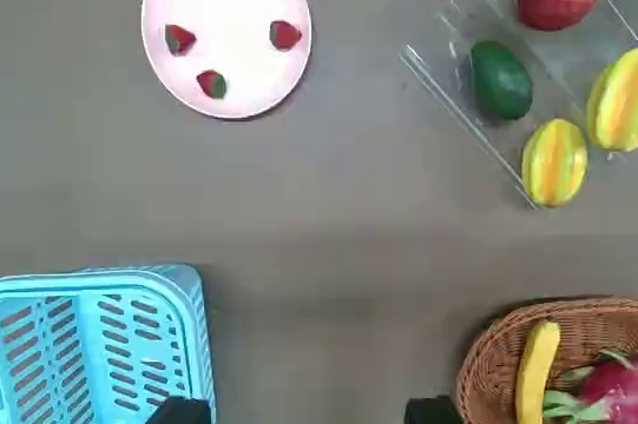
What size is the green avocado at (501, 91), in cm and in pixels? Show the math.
True size ≈ 7.9 cm
Endpoints: (501, 45), (501, 118)
Size in pixels = 118 - 45 = 73 px
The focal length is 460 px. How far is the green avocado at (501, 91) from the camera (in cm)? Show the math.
Distance = focal length · true size / size in pixels = 460 · 7.9 / 73 = 49.8 cm
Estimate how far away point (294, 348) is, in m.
0.669
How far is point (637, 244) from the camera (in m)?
0.656
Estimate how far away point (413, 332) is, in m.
0.673
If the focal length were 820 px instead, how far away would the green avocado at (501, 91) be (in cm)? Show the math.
Distance = focal length · true size / size in pixels = 820 · 7.9 / 73 = 88.7 cm
